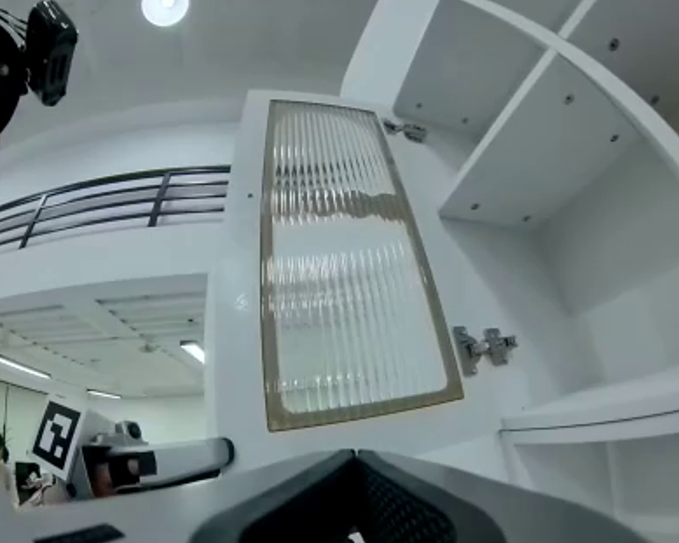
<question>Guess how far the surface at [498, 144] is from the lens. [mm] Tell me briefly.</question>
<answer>286 mm.</answer>
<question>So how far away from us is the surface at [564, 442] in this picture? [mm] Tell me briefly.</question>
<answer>Roughly 161 mm.</answer>
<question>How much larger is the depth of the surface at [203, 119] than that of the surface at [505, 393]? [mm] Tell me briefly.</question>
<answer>About 2891 mm.</answer>
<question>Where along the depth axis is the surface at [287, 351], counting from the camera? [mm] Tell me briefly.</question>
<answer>252 mm.</answer>
